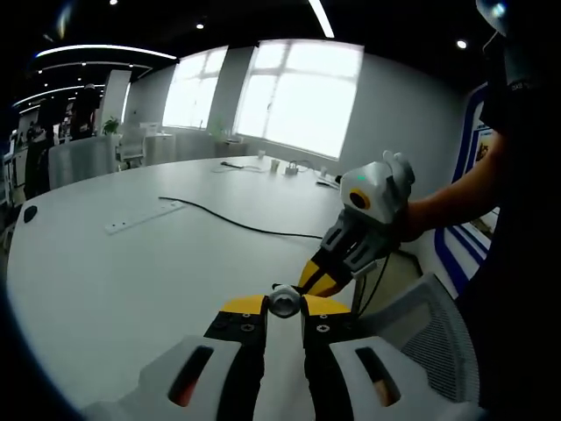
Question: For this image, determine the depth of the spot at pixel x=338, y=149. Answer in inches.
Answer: Approximately 92.1 in.

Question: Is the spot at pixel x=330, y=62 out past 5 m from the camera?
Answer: No.

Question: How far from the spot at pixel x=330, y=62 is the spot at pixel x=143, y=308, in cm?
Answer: Approximately 305.6 cm.

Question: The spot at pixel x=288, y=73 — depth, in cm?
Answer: Approximately 228.1 cm.

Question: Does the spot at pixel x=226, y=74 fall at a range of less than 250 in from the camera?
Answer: Yes.

